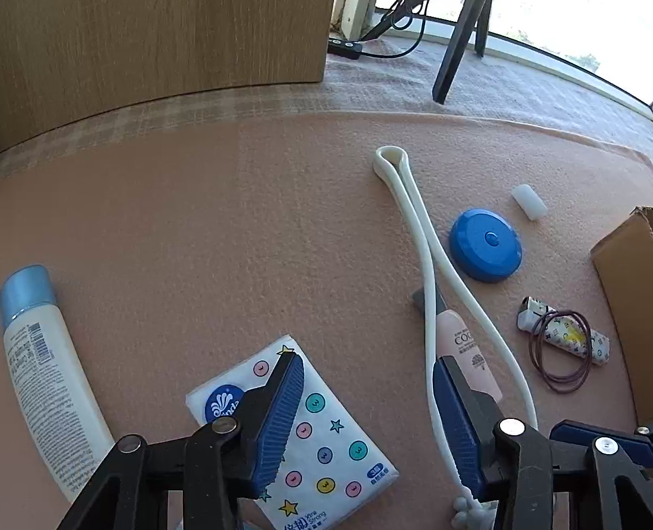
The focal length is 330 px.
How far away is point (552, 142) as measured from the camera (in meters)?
0.287

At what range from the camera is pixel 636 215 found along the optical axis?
0.161m

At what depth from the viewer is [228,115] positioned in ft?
0.783

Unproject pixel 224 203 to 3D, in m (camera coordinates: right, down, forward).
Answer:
(-0.063, -0.038, 0.196)

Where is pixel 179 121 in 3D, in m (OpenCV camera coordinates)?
(-0.120, -0.114, 0.232)

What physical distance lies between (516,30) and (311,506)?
0.638 meters

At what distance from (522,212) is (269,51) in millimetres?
246

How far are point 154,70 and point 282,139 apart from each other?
0.455ft

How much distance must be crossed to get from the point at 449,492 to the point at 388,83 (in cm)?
33.3

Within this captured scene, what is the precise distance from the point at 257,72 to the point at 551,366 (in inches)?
12.50

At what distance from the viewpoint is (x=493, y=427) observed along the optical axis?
0.071 metres

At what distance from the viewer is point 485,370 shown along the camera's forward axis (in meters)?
0.143

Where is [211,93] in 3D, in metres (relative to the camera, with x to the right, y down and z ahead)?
(-0.104, -0.148, 0.252)

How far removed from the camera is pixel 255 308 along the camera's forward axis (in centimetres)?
16.7

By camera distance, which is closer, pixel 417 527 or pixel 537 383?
pixel 417 527

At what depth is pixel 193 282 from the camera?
0.170m

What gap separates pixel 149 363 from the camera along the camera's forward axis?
0.481ft

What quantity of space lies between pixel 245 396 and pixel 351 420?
0.159 ft

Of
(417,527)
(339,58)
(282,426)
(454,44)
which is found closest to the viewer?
(282,426)

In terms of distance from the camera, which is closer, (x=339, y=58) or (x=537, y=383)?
(x=537, y=383)

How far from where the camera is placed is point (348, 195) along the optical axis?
20.9 cm

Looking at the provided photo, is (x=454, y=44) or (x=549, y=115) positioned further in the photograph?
(x=549, y=115)

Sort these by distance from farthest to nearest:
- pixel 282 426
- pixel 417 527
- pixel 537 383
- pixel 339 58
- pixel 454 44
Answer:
pixel 339 58
pixel 454 44
pixel 537 383
pixel 417 527
pixel 282 426
